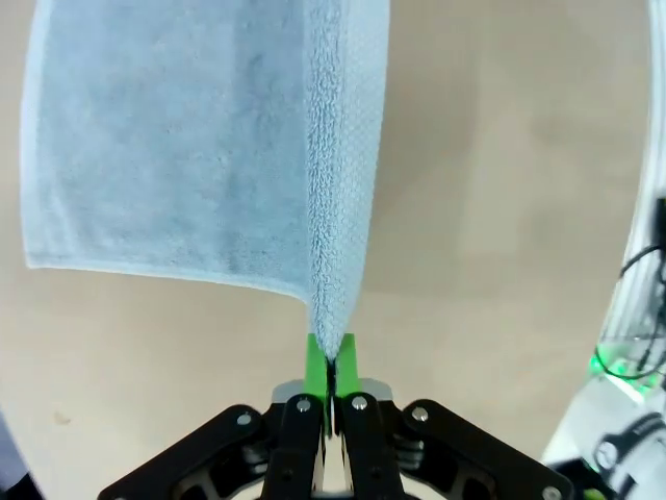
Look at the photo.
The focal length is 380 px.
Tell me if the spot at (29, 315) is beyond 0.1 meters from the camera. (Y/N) Y
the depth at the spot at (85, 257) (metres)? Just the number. 0.233
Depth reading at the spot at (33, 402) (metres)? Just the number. 0.272
